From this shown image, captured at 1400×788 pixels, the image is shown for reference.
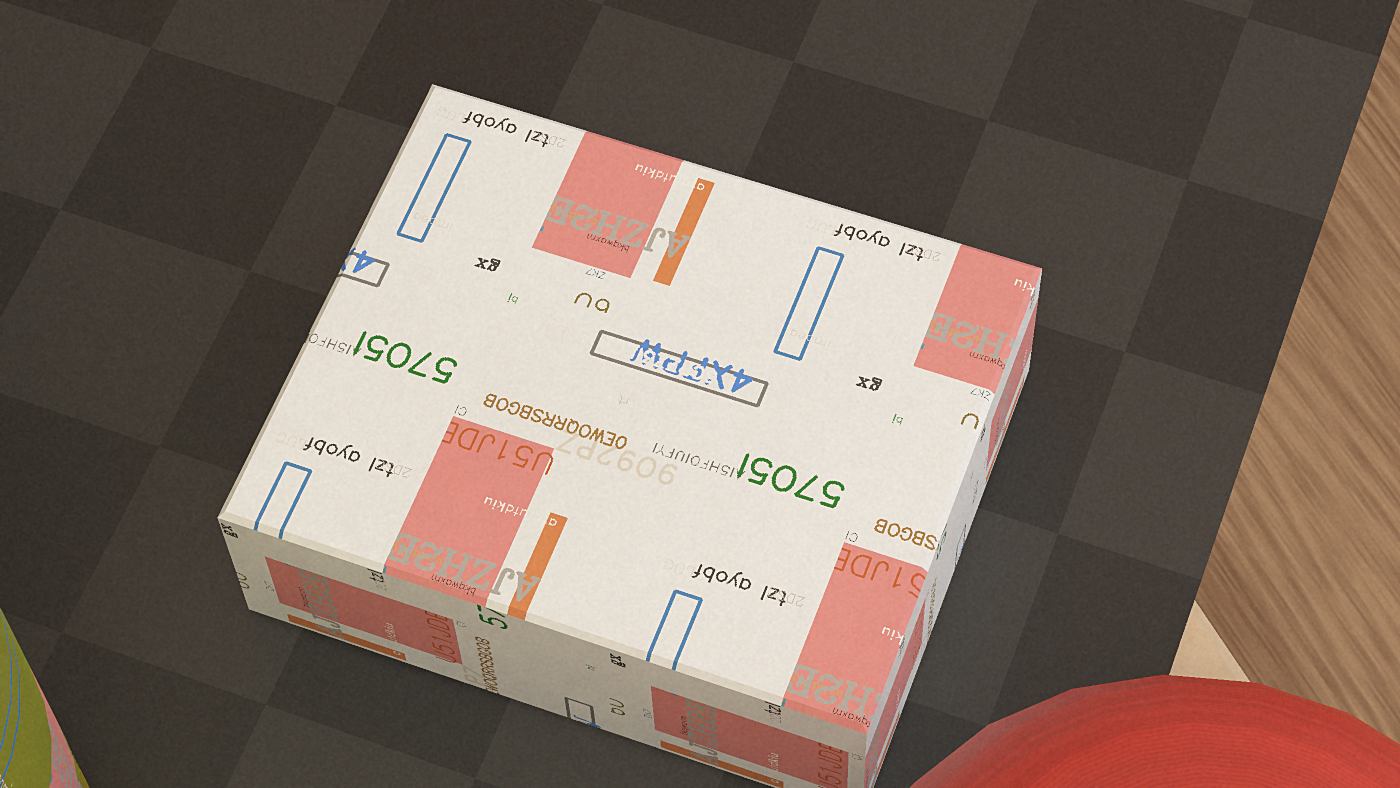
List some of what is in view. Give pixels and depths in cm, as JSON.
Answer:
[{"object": "box", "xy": [637, 443], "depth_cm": 40.2}]

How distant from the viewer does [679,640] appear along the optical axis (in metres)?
0.389

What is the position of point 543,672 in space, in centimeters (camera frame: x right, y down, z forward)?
(-1.9, 3.5, 40.3)

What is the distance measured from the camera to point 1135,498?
42.8 centimetres

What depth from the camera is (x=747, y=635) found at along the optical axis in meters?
0.389

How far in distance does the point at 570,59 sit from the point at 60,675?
115mm

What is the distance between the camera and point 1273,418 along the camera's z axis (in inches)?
45.00

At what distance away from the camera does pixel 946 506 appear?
0.397 m

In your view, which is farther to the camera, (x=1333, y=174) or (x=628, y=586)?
(x=1333, y=174)

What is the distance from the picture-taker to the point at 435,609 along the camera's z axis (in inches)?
15.69

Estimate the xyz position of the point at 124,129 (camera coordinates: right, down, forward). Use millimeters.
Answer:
(-81, -37, 460)

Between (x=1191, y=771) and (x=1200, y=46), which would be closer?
(x=1191, y=771)

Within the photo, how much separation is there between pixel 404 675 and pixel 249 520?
0.110ft

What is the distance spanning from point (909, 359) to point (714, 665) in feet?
0.158

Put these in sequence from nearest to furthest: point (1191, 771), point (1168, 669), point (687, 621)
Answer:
point (1191, 771), point (687, 621), point (1168, 669)

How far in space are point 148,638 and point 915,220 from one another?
11.9 centimetres

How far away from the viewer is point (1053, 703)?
35.2 centimetres

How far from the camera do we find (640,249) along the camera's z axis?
415mm
